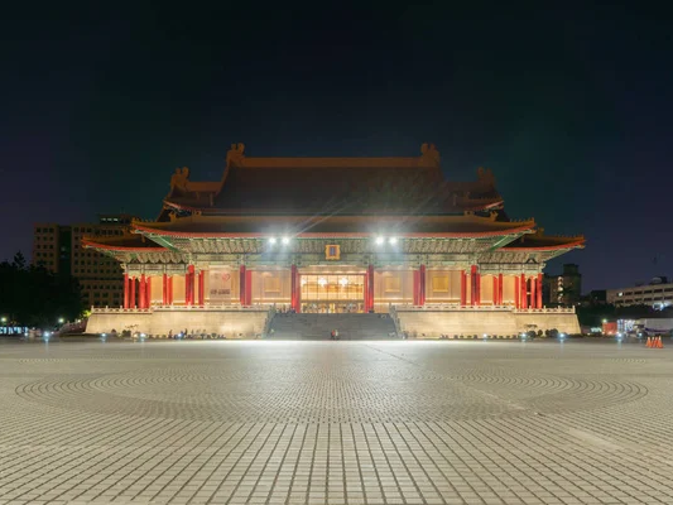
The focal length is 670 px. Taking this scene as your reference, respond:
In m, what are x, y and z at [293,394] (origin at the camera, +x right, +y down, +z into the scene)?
(-0.88, 2.93, 13.81)

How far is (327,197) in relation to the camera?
65772 mm

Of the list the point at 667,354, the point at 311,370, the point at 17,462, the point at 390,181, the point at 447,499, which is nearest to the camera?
the point at 447,499

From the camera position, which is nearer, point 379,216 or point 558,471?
point 558,471

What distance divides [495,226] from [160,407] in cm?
4879

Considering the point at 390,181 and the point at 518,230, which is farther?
the point at 390,181

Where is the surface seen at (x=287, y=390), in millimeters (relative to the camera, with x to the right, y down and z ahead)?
(-1064, 2990, 14472)

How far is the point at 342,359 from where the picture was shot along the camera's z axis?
80.6 feet

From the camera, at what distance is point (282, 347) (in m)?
33.6

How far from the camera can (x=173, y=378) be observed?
17383mm

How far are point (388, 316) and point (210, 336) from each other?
1368 centimetres

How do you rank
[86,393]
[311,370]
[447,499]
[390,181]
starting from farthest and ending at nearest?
1. [390,181]
2. [311,370]
3. [86,393]
4. [447,499]

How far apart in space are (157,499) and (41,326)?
73.9m

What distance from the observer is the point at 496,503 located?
19.7 feet

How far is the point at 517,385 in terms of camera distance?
15.4 m

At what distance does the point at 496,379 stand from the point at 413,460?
9816mm

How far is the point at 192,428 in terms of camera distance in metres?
9.77

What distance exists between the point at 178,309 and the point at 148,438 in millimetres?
45893

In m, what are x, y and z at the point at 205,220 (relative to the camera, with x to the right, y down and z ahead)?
(-11.69, -2.87, 59.73)

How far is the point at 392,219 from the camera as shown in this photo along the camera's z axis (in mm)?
59147

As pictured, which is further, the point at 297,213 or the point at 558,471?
the point at 297,213

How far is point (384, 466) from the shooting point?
735 cm

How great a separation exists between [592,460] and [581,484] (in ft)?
3.70
